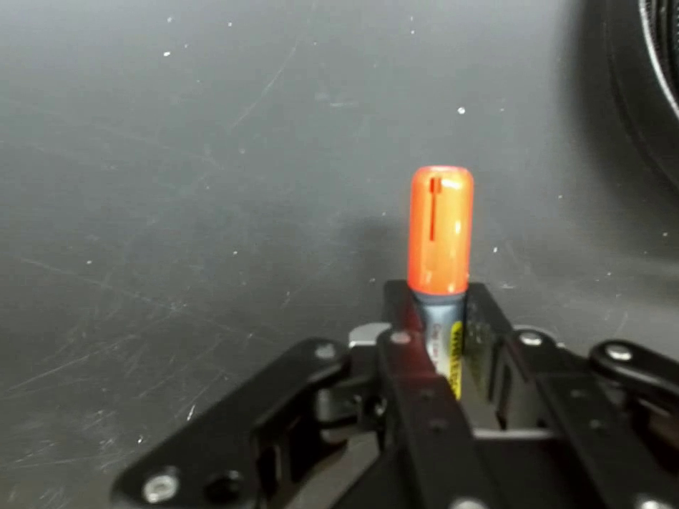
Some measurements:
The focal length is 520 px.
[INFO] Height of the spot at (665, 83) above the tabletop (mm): 34
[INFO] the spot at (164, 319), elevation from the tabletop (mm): 0
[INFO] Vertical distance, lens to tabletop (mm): 223
